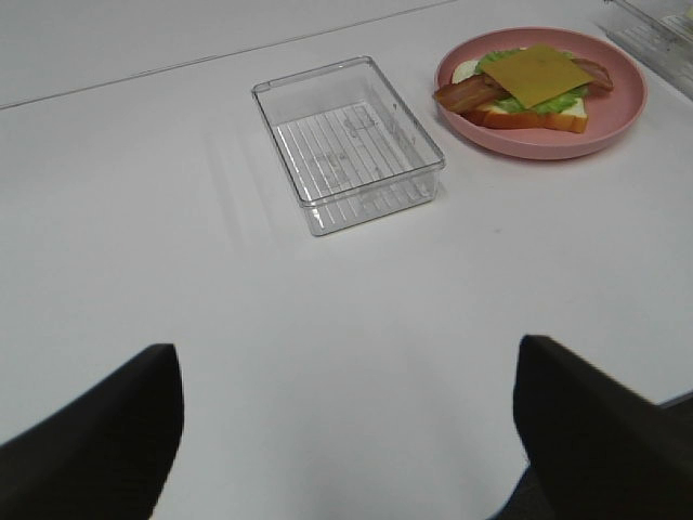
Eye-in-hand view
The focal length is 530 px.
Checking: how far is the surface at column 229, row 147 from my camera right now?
About 56.6 cm.
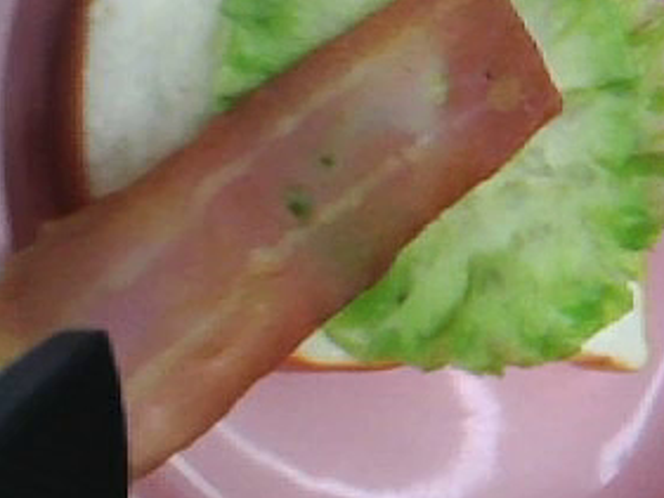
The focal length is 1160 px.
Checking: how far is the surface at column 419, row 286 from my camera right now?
About 24.4 cm.
